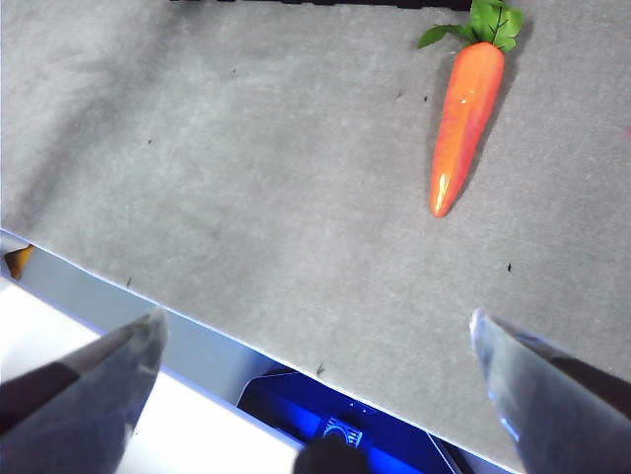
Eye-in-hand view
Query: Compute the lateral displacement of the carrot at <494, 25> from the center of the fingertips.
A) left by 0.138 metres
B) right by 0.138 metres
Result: B)
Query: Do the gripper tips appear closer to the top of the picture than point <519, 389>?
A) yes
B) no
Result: A)
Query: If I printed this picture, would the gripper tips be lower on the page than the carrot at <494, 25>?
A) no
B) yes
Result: B)
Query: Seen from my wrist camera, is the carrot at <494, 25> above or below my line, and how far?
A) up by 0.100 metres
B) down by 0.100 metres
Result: A)
